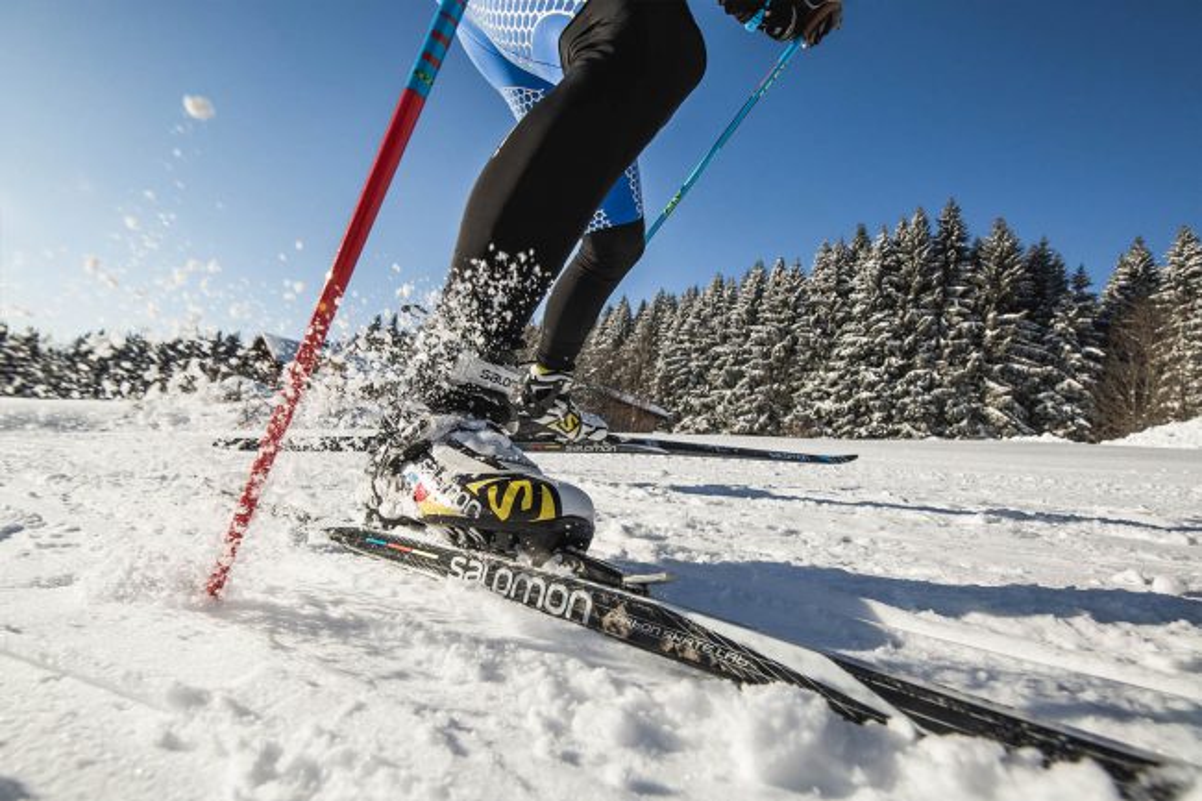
In this image, the depth of point column 587, row 73 is roughly 83.8 centimeters.
Measured point to point, point column 587, row 73 and the black ski base at column 551, row 444 are 109.3 centimeters apart.
In camera coordinates, the black ski base at column 551, row 444 has a depth of 181.5 centimeters.
Point column 478, row 517 lies at roughly 82.4 centimeters from the camera.
The z-distance from the camera to point column 753, row 644 is 63.8 centimeters.
